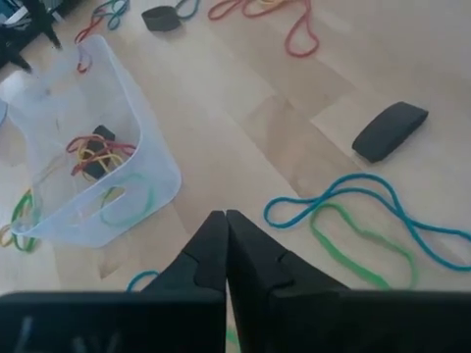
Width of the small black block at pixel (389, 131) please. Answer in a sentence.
The span of the small black block at pixel (389, 131) from edge to edge is 2.5 cm.
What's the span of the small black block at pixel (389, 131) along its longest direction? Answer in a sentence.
Tip to tip, the small black block at pixel (389, 131) measures about 5.0 cm.
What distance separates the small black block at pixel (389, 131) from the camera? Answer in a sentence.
The small black block at pixel (389, 131) appears at a camera distance of 22.3 cm.
